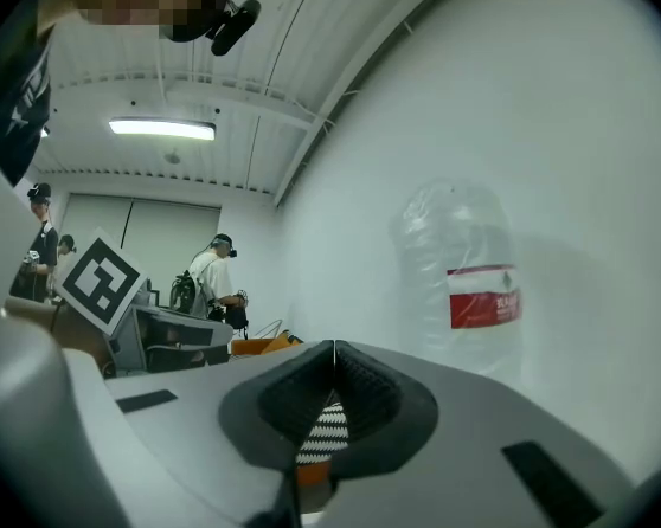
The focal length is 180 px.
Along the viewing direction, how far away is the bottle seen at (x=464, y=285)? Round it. 25 cm
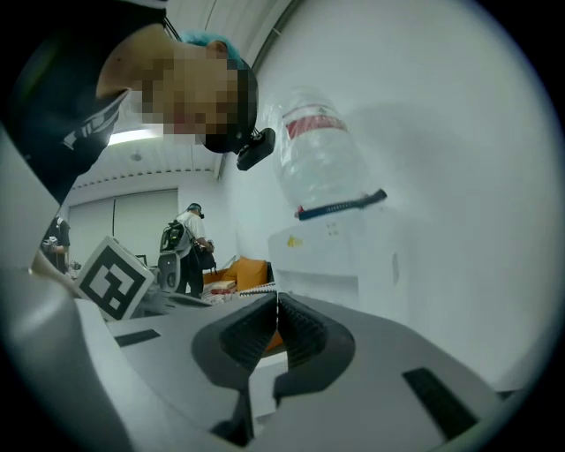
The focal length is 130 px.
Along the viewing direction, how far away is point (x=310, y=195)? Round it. 30 cm
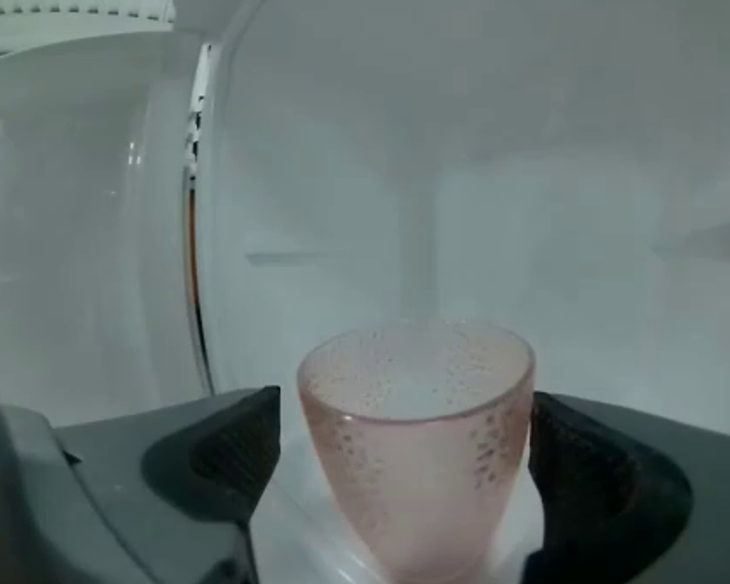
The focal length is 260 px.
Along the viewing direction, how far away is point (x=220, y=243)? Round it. 16 cm
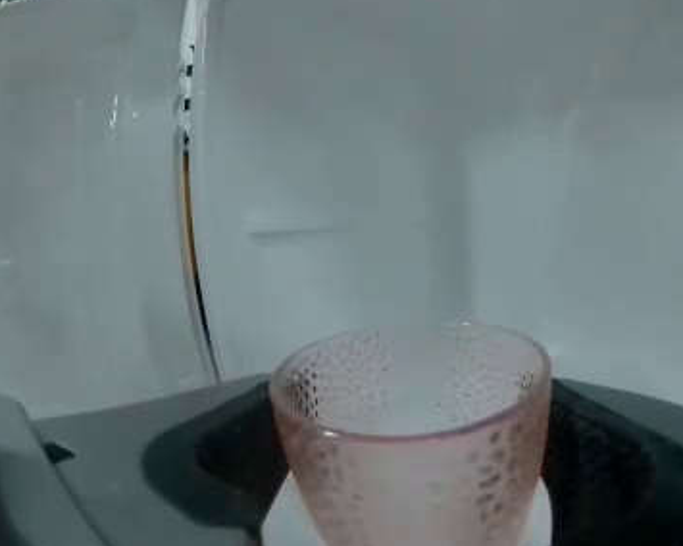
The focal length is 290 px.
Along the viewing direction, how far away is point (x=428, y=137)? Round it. 19 cm
